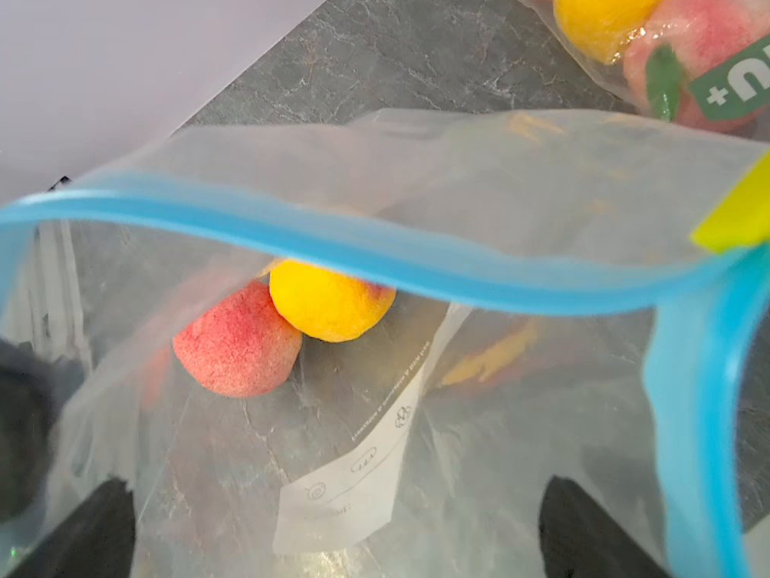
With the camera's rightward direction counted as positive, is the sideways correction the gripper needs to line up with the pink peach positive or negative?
negative

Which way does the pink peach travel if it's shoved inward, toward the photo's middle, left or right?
right

